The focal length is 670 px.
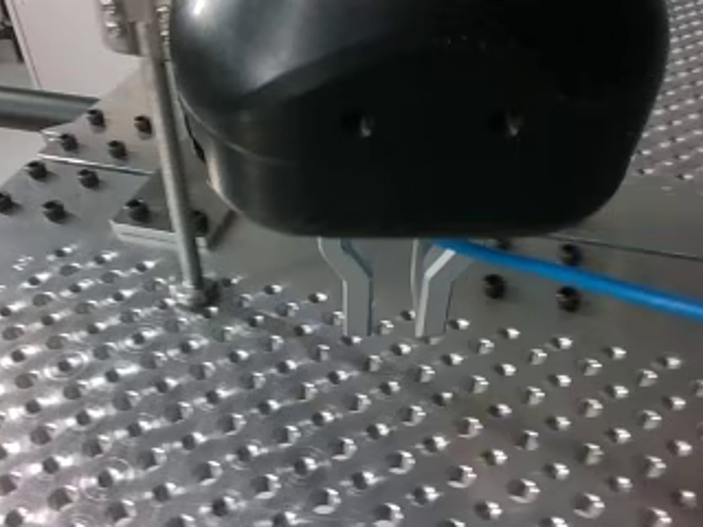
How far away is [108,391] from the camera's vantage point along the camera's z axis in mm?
243

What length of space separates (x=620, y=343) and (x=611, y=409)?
3.5 cm

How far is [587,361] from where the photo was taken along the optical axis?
0.257m

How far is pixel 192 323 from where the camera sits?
270mm

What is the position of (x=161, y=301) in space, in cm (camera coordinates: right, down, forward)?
(-8.0, 1.6, 28.0)

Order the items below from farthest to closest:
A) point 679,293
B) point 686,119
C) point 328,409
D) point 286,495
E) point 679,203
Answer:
1. point 686,119
2. point 679,203
3. point 679,293
4. point 328,409
5. point 286,495

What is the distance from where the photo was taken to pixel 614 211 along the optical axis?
33.1 cm

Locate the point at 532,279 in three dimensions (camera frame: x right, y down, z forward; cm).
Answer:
(7.9, 0.7, 29.2)

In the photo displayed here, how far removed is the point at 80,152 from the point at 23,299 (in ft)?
0.395

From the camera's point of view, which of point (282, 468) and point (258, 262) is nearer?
point (282, 468)

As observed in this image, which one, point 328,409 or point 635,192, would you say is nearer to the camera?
point 328,409

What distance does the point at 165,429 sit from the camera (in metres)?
0.230

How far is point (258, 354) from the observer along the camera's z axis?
25.8 cm

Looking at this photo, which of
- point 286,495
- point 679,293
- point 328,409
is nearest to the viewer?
point 286,495

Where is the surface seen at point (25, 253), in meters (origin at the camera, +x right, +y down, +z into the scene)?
(-0.149, -0.004, 0.304)

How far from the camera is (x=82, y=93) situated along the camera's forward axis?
6.010 ft

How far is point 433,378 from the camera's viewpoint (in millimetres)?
249

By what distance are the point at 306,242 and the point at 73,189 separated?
129 millimetres

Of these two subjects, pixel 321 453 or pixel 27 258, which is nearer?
pixel 321 453

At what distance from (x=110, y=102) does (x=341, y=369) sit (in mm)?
262

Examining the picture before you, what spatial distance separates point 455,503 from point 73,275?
0.190 metres

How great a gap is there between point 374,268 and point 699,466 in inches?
5.72

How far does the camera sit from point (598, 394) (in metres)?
0.244
